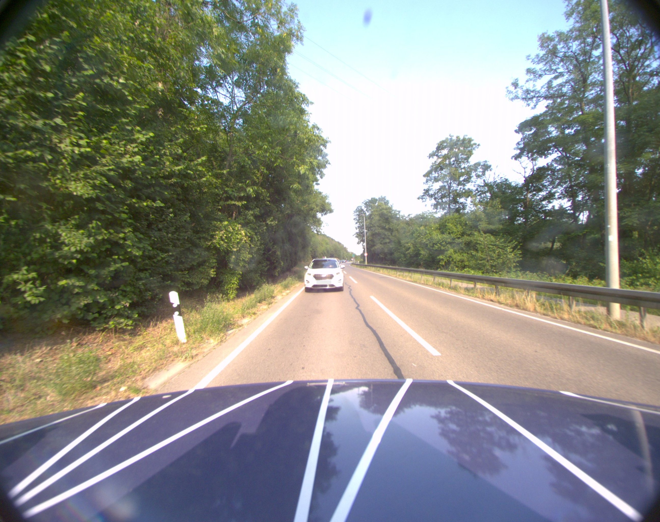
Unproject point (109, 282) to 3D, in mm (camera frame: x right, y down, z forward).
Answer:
(-4161, 348, 4349)

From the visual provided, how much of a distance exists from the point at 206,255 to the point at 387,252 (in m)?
41.6

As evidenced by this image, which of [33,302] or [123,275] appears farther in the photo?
[123,275]

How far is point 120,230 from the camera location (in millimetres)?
4340

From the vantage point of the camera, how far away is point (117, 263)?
13.7 feet

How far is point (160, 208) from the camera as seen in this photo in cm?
547

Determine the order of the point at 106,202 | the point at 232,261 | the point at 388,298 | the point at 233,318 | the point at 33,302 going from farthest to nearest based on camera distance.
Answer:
the point at 388,298 > the point at 232,261 > the point at 233,318 > the point at 106,202 > the point at 33,302

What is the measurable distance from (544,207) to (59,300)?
104 feet

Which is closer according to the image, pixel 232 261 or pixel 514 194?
pixel 232 261

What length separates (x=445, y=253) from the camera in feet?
70.3

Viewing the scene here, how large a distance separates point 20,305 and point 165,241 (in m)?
2.56

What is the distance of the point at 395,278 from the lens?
62.5 feet

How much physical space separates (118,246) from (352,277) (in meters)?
18.0

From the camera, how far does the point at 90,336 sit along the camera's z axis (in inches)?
157

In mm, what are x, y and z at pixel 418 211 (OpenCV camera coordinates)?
(20122, -11891, 53354)

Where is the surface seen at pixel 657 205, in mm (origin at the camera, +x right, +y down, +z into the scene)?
(15479, -2757, 11006)

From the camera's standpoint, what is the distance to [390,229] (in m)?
46.7

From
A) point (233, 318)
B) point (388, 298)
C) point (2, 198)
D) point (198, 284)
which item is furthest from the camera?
point (388, 298)

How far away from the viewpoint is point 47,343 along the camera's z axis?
3.73 meters

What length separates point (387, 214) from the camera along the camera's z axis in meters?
46.8

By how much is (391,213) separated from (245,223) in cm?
3893

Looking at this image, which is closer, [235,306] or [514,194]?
[235,306]

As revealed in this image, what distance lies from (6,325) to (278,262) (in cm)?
1085
